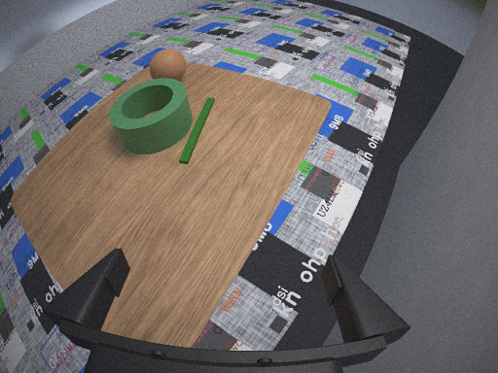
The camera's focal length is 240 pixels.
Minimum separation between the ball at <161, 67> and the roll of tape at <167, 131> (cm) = 3.1 cm
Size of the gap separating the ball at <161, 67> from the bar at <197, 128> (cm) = 7.3 cm
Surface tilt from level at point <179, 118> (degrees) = 90°
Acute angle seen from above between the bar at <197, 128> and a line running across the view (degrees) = 81°
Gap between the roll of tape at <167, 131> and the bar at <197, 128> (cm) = 0.7 cm
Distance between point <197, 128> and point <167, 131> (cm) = 4.5 cm
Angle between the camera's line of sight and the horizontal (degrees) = 57°
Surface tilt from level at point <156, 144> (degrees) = 90°
